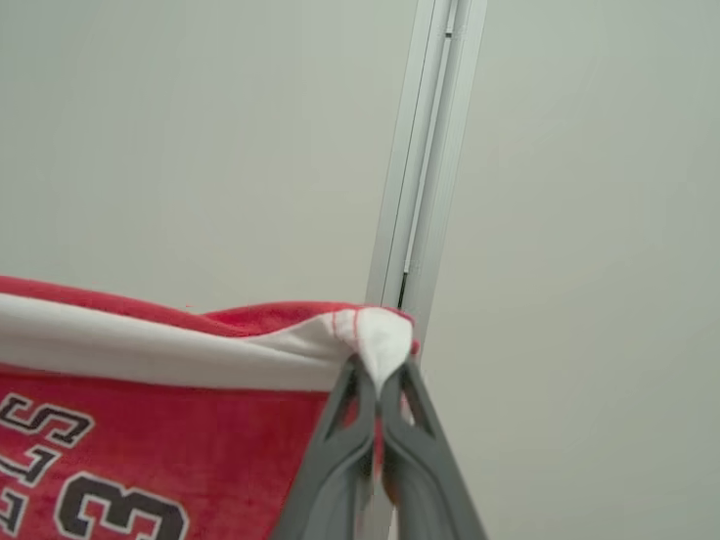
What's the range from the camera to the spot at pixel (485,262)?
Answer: 44.7 centimeters
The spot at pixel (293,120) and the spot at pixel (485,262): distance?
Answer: 22.6 centimeters
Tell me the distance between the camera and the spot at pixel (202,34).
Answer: 49.4 centimeters
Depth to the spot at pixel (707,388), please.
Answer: 41.2 centimeters
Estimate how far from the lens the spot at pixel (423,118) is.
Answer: 45.3 centimeters
